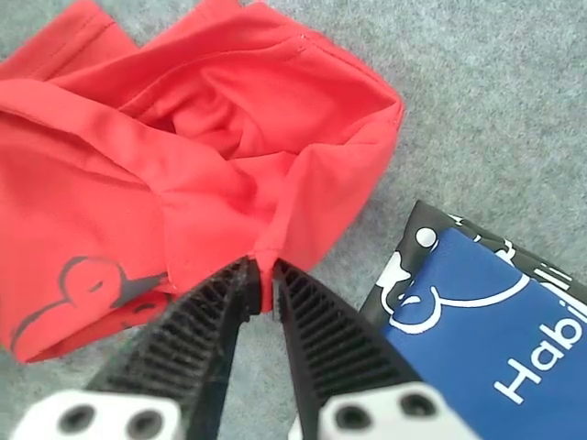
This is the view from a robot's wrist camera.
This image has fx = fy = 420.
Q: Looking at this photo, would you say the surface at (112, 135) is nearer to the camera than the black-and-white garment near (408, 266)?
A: Yes.
